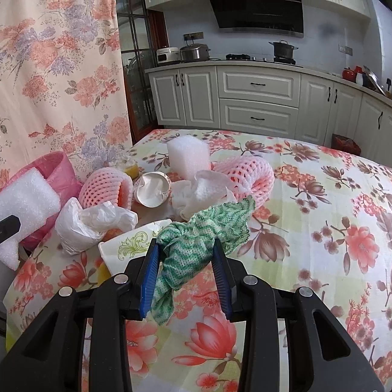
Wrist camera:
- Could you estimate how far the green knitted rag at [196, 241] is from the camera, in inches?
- 4.6 inches
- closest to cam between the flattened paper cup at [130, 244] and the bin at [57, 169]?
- The flattened paper cup
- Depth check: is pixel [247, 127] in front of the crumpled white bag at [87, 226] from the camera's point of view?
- No
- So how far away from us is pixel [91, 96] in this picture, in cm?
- 51.9 centimetres
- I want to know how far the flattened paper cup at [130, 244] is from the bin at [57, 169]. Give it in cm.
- 24.9 centimetres
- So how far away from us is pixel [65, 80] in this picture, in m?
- 0.404 metres
